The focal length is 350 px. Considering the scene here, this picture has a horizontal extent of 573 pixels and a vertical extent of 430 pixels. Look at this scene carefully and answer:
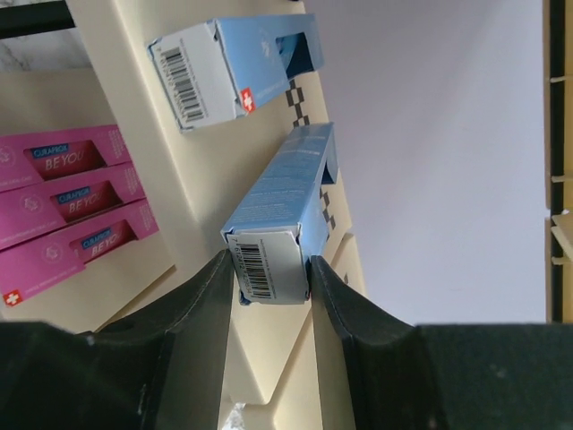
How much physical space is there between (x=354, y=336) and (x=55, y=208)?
0.29m

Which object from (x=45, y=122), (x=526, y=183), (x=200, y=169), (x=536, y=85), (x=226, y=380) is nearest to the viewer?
(x=200, y=169)

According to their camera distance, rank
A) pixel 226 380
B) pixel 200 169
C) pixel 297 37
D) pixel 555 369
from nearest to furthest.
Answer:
1. pixel 555 369
2. pixel 200 169
3. pixel 226 380
4. pixel 297 37

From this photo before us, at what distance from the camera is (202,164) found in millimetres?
165

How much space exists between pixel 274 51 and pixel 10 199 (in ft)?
0.69

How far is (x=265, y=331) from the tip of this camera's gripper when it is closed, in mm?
70

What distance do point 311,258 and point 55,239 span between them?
0.737 feet

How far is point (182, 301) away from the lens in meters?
0.10

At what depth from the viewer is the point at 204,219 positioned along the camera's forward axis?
0.16 meters

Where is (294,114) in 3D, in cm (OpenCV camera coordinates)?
(0.4, -8.6, 28.8)

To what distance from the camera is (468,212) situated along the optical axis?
0.46 meters

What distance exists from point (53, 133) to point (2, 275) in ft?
0.37

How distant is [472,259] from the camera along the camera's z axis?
0.52 m

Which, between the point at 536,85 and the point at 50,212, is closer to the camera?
the point at 50,212

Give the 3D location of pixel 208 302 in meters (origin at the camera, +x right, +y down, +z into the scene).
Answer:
(-0.022, 0.023, 0.097)

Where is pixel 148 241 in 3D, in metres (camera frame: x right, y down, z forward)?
(-0.157, 0.025, 0.391)

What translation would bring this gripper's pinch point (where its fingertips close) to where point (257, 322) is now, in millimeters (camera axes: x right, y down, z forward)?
(-11, 39, 45)

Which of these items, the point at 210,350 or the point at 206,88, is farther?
the point at 206,88

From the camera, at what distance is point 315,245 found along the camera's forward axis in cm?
16.7

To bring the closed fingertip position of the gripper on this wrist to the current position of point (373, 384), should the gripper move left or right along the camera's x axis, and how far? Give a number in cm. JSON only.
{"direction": "right", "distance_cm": 1.8}

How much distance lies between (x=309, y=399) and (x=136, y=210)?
0.23 metres

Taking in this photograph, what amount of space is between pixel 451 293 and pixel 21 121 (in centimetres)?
61.7

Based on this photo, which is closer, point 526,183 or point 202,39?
point 202,39

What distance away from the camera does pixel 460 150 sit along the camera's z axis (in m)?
0.40

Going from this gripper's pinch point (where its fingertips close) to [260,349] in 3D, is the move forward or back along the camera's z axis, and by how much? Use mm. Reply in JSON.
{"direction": "forward", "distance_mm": 44}

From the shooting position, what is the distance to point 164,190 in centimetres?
15.2

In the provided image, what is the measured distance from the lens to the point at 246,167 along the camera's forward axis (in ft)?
0.67
